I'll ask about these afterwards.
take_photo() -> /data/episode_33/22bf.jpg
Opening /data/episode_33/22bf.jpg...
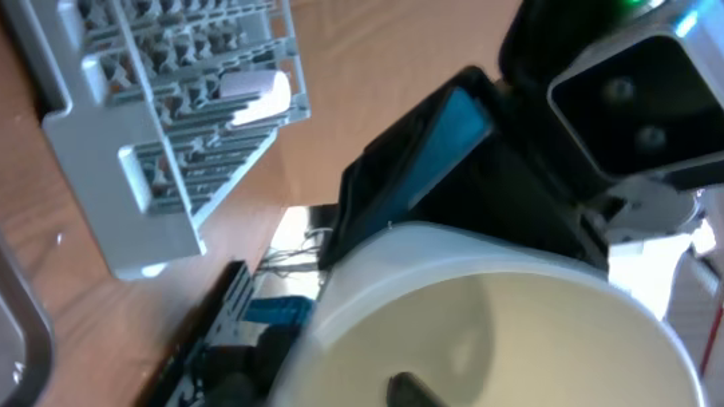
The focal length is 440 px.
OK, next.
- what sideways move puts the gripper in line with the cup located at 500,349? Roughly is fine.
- 6 cm to the right
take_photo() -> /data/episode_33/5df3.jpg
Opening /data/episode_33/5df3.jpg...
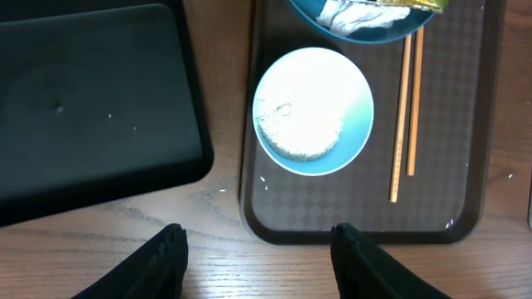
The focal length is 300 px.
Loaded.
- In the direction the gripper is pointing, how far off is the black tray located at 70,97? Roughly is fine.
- 19 cm
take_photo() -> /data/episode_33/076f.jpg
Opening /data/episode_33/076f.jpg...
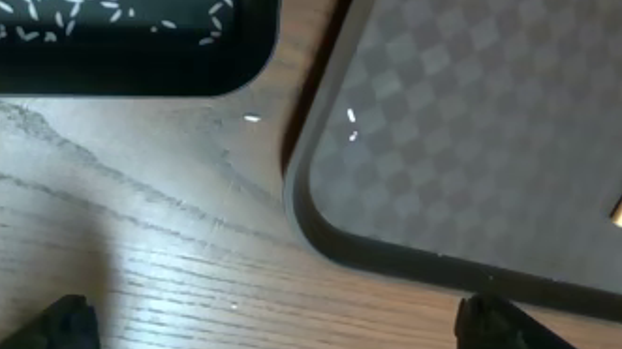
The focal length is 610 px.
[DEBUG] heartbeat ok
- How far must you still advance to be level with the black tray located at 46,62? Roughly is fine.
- 15 cm
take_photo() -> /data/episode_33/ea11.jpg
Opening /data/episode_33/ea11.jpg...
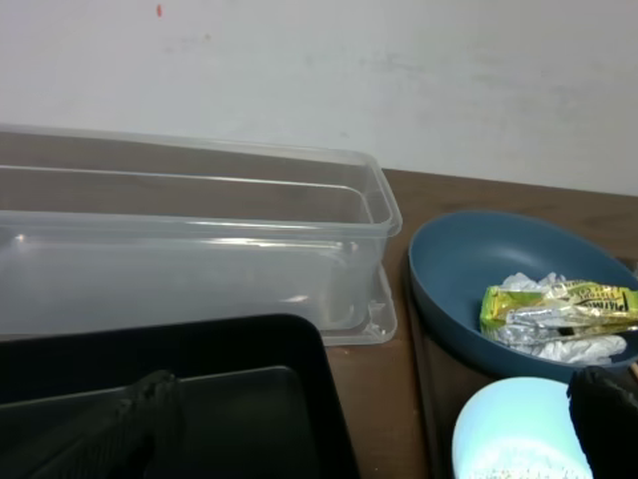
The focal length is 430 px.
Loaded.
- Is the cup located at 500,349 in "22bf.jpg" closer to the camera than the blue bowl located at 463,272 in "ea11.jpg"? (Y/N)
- Y
